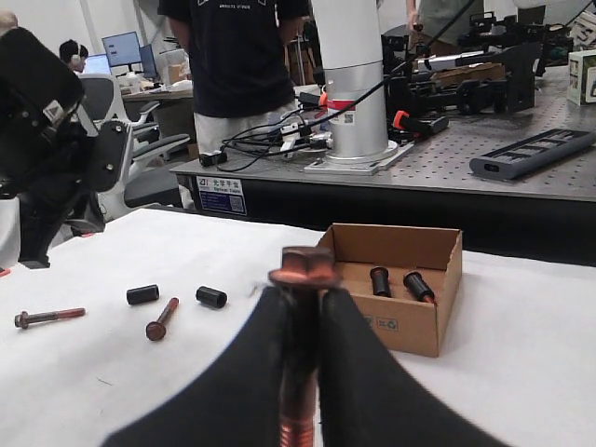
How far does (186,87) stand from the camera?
3.320 meters

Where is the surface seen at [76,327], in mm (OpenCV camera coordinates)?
(-250, 136, 504)

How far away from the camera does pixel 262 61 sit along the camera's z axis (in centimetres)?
129.6

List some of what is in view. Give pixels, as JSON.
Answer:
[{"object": "held bolt", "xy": [300, 268]}]

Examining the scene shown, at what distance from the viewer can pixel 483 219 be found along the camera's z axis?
0.569 m

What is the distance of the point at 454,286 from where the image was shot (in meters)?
0.453

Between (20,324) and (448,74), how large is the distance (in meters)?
1.024

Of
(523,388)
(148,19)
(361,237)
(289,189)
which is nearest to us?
(523,388)

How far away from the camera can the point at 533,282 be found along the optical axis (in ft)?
1.512

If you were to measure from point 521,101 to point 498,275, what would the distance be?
0.537 metres

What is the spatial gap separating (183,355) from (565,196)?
0.440m

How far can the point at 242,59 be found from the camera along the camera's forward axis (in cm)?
127.1

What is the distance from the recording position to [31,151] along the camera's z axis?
35.9 centimetres

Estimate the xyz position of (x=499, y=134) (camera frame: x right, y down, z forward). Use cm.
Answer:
(33.4, -11.8, 78.6)

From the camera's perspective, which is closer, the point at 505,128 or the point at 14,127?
the point at 14,127

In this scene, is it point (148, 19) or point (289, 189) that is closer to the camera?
point (289, 189)

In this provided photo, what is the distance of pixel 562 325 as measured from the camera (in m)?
0.396

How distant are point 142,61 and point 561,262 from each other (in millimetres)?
4202
